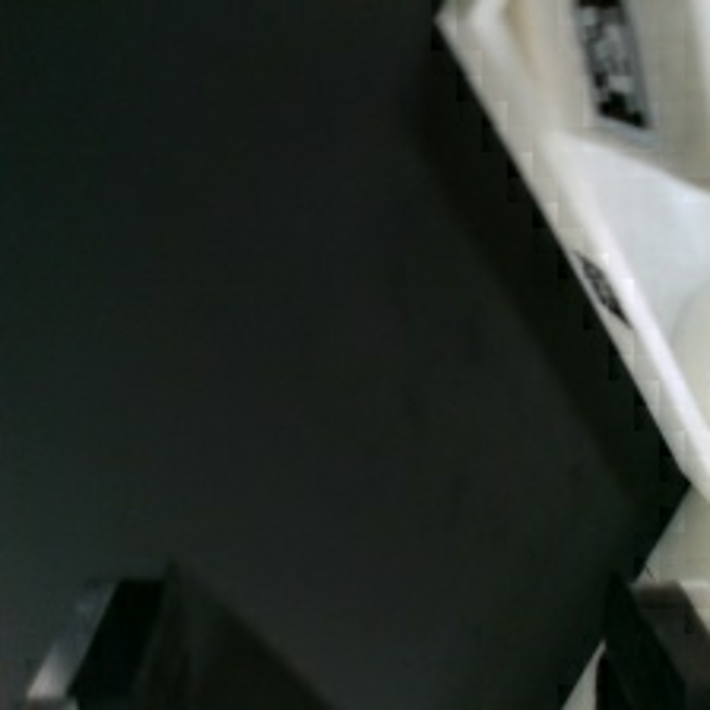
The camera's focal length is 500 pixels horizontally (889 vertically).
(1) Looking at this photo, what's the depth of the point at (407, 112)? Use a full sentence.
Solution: The estimated depth of the point at (407, 112) from the camera is 18.0 cm.
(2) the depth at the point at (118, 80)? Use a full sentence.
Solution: Seen from the camera, the point at (118, 80) lies at a depth of 16.2 cm.
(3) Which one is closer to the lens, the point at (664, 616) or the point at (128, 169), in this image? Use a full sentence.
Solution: From the camera's viewpoint, the closer of the point at (664, 616) and the point at (128, 169) is the point at (664, 616).
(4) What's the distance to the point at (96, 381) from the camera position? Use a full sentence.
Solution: Relative to the camera, the point at (96, 381) sits at a depth of 18.1 cm.
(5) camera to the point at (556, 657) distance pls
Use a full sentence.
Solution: Looking through the camera, the point at (556, 657) is about 24.5 cm away.
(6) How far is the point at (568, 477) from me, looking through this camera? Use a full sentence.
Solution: Relative to the camera, the point at (568, 477) sits at a depth of 22.4 cm.
